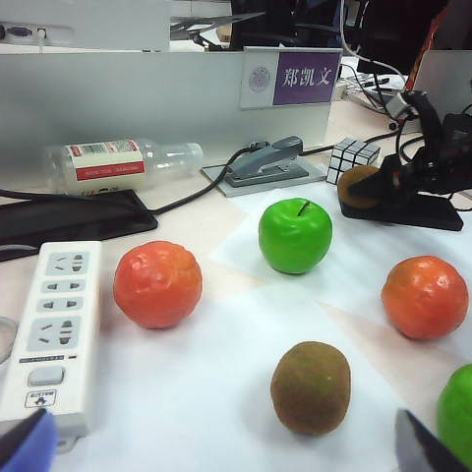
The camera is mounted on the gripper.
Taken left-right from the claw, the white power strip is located 0.14 m left.
